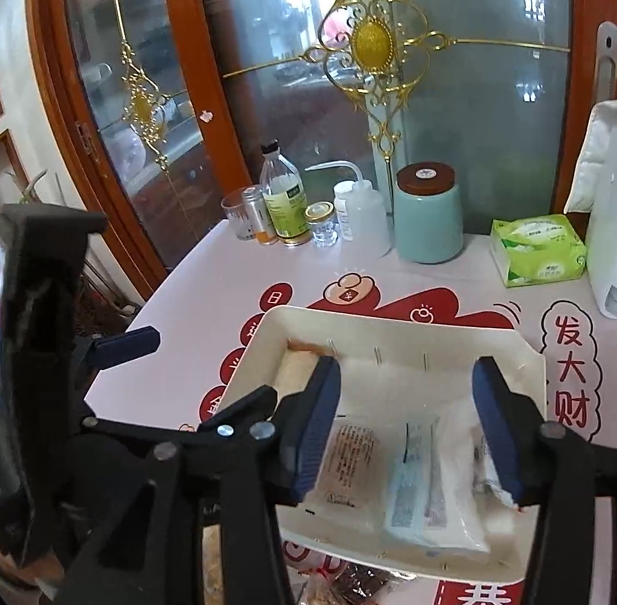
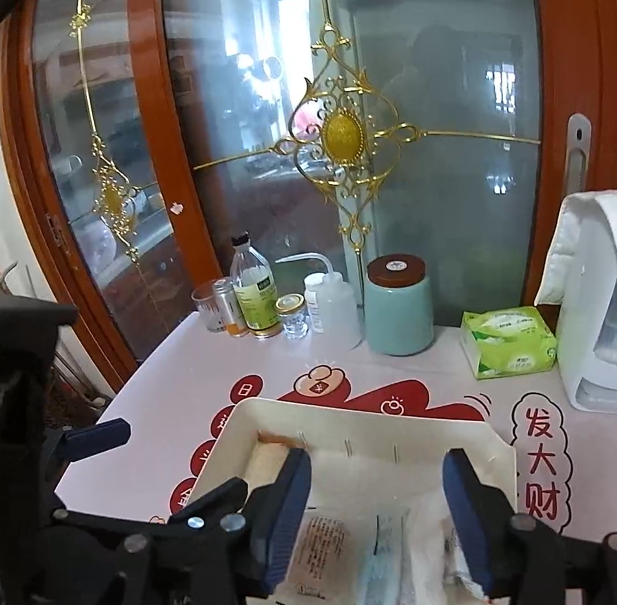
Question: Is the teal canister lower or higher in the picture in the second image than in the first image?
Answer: lower

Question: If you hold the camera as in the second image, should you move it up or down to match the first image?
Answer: down

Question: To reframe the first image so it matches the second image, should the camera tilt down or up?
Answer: up

